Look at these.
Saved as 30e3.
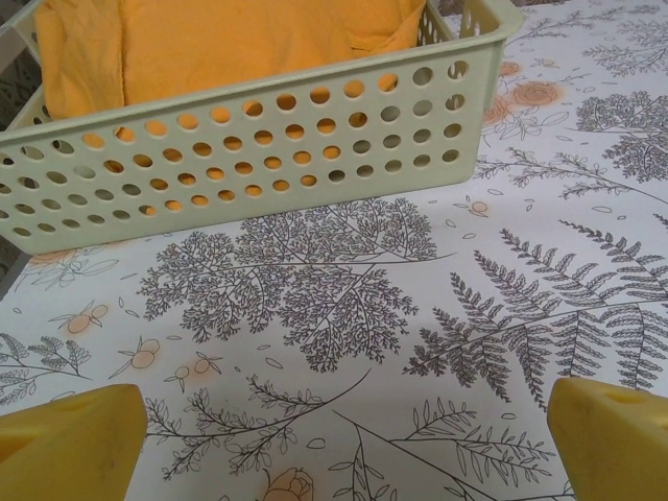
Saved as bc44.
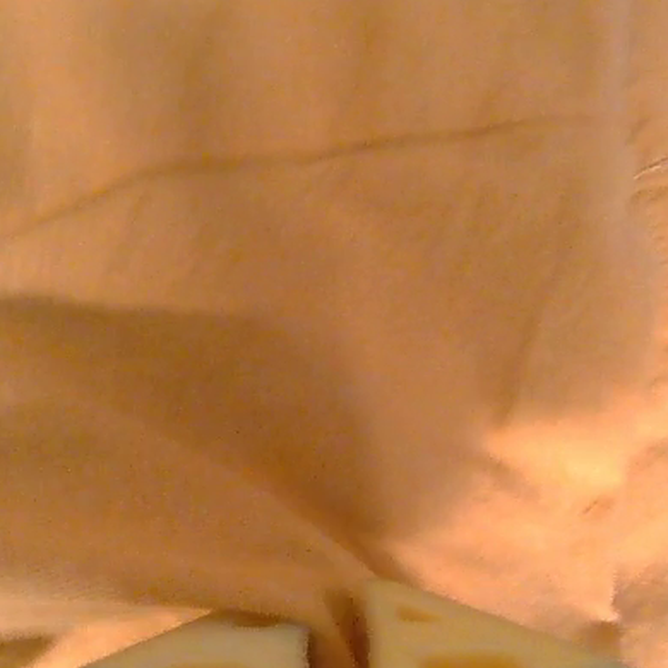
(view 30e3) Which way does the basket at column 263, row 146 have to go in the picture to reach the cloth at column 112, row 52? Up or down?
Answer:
up
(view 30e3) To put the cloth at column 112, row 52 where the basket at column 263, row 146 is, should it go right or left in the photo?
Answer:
right
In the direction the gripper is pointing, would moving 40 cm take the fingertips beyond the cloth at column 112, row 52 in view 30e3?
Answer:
yes
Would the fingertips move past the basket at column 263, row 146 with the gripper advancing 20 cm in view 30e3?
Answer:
yes
